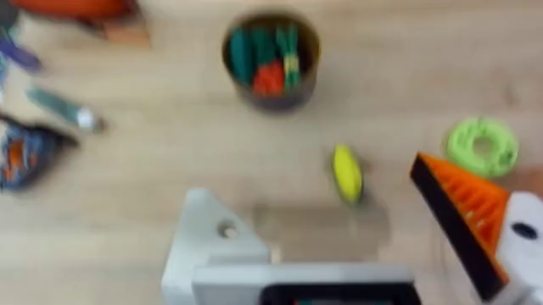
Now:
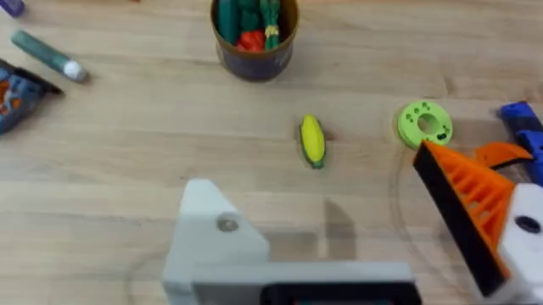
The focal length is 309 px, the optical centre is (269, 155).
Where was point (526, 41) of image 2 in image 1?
out of view
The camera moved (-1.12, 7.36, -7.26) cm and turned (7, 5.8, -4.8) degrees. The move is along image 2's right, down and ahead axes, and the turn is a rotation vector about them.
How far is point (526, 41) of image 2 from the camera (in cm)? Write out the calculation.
Match in image 1: out of view, so can't triangulate
Depth ≈ 70.1 cm
